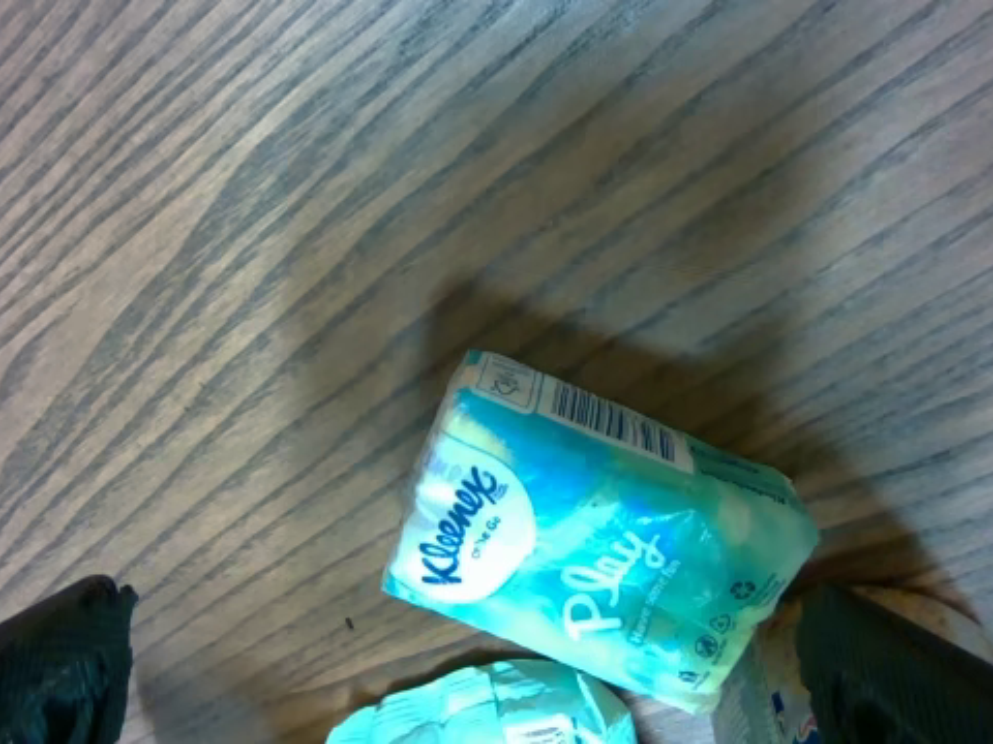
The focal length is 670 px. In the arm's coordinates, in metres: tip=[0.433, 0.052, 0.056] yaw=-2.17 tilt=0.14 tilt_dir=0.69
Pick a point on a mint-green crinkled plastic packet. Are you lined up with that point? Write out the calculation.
Mint-green crinkled plastic packet: at (603, 540)
Spot straight below the gripper: (504, 485)
Error right in the image ≈ 0.019 m
Error up in the image ≈ -0.010 m
Image right, in the arm's axes = (cos(yaw), sin(yaw)) = (cos(-2.17), sin(-2.17)) = (-0.564, -0.826)
Image up, in the arm's axes = (-sin(yaw), cos(yaw)) = (0.826, -0.564)
Move = error right × image right + error up × image up = 0.019 × (-0.564, -0.826) + (-0.010) × (0.826, -0.564) = (-0.019, -0.010) m
Target = tip + move = (0.433, 0.052) + (-0.019, -0.010) = (0.414, 0.042) m
Distance to move = √((-0.019)² + (-0.010)²) = 0.021 m
Lined up (within 0.02 m)? 0.021 ≥ 0.02, so no
